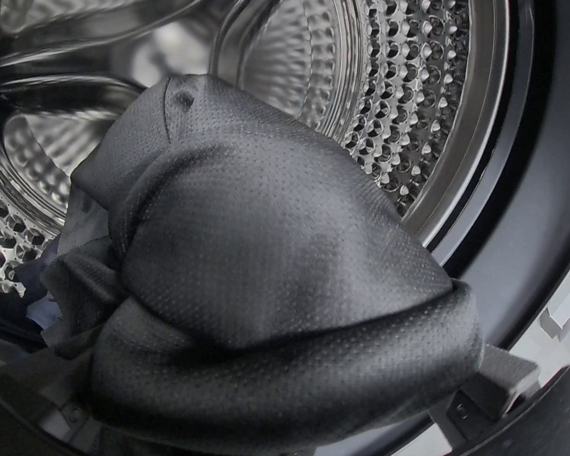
The camera sees pixel 85,78 at a depth of 5 inches.
The distance separating pixel 243,19 and pixel 99,123 is roughly 7 inches.
The depth of pixel 203,26 is 5 inches.
From the lens, pixel 71,160 is about 7 inches away.
Along the camera's viewing axis, pixel 197,44 is 6 inches out.
